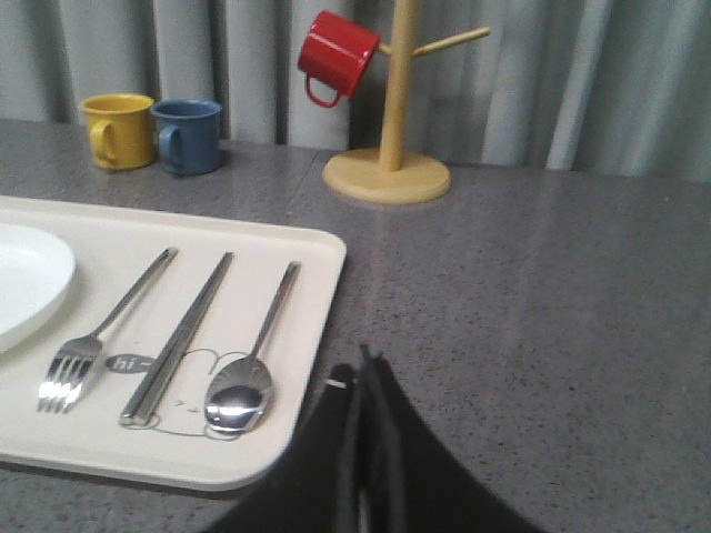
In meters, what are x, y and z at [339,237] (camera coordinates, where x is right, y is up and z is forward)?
(-0.012, 0.015, 0.510)

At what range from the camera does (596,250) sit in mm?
514

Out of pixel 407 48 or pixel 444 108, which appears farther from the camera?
pixel 444 108

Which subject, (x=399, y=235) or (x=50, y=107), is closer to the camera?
(x=399, y=235)

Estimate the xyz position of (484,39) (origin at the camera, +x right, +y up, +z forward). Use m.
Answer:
(0.156, 0.252, 0.648)

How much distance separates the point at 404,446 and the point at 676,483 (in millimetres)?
276

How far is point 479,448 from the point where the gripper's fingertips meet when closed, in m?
0.21

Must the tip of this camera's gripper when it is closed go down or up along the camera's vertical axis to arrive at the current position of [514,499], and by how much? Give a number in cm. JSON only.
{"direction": "down", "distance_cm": 8.9}

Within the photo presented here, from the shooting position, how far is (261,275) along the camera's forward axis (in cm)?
43.8

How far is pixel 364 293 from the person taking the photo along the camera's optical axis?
1.400ft

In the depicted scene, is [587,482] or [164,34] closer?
[587,482]

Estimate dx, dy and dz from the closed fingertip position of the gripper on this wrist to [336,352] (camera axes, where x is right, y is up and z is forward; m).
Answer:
(-0.014, -0.034, 0.246)

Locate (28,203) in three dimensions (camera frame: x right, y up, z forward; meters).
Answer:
(-0.297, 0.046, 0.506)

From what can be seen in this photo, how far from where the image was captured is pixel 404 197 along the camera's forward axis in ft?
1.92

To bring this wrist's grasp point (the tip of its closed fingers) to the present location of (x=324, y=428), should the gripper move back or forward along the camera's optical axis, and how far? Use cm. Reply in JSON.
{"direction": "back", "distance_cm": 3.1}

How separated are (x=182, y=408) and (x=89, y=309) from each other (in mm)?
127

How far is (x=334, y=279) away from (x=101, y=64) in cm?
48.1

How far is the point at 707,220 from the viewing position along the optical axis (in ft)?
1.93

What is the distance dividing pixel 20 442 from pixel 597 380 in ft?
1.10

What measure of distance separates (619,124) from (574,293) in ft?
1.11

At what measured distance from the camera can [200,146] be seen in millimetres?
617

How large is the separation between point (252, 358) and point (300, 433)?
25.1cm

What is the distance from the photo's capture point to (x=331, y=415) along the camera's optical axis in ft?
0.29

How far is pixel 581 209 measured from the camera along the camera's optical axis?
23.52 inches

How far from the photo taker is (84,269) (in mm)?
432

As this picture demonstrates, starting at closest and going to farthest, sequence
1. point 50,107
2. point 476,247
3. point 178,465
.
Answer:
point 178,465 < point 476,247 < point 50,107

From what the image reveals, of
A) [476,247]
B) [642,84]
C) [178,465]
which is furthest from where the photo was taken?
[642,84]
